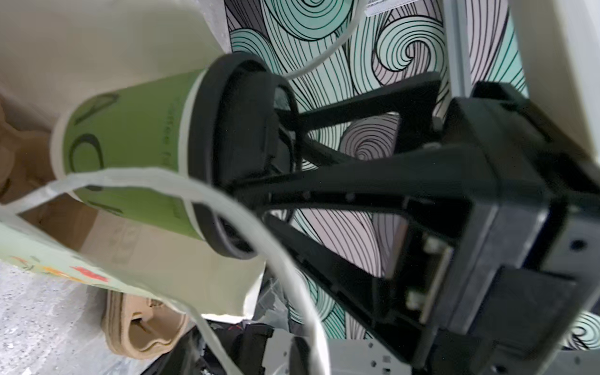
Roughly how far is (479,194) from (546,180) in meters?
0.024

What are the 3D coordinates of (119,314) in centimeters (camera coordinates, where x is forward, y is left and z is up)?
(31.5, 19.0, -12.5)

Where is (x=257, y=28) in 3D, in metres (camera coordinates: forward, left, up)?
(0.716, 0.100, 0.345)

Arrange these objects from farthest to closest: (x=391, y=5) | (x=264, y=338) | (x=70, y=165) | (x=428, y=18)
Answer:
(x=428, y=18), (x=391, y=5), (x=264, y=338), (x=70, y=165)

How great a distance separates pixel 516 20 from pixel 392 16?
1.927ft

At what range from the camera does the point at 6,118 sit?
240 mm

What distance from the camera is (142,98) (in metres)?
0.128

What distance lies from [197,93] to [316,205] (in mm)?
59

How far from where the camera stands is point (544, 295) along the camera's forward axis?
91 mm

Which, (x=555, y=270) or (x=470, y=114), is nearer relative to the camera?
(x=555, y=270)

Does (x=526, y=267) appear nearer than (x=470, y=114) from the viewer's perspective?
Yes

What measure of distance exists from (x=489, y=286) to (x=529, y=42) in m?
0.068

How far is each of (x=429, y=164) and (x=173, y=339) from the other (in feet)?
1.249

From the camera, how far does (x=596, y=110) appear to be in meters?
0.095

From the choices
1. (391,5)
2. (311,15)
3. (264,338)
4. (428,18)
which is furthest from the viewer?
(311,15)

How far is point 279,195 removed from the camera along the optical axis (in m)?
0.114

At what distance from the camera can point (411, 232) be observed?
0.100m

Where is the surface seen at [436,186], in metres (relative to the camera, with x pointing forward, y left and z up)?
(0.088, -0.033, 0.000)

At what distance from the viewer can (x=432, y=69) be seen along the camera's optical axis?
0.626 meters

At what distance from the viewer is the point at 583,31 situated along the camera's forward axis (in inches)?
3.48

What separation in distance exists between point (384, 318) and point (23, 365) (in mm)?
362

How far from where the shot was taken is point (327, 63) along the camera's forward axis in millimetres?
681
